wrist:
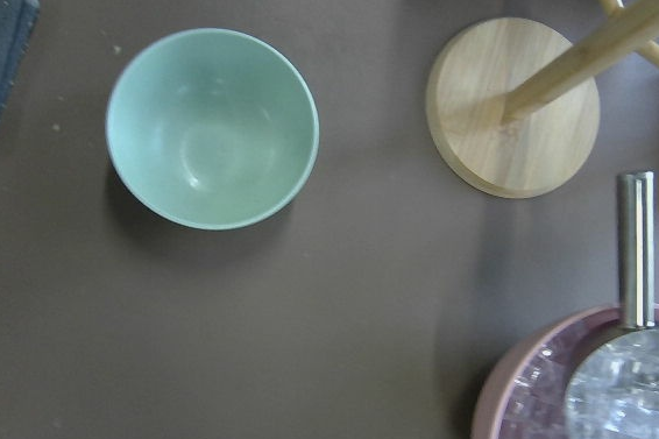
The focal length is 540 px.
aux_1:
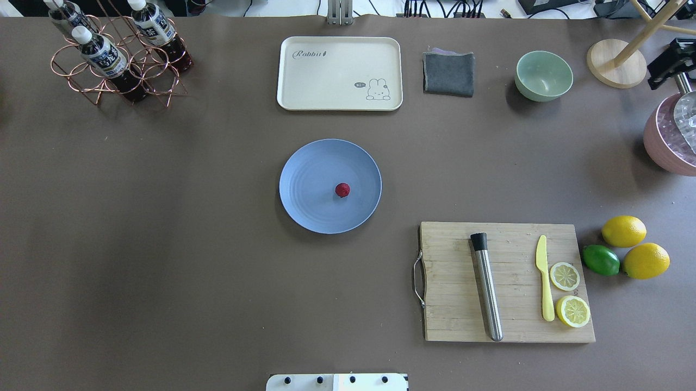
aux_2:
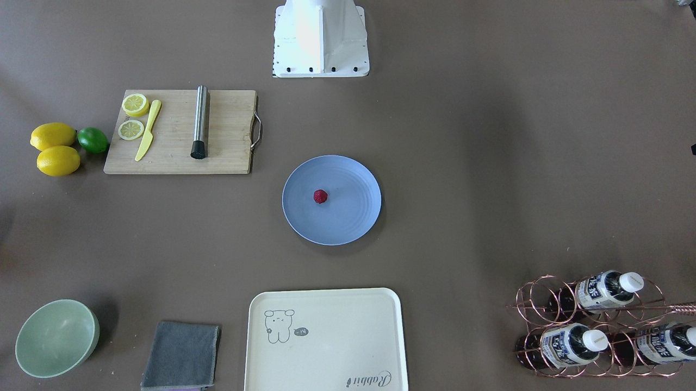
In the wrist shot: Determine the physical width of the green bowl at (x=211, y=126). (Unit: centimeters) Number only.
13.7
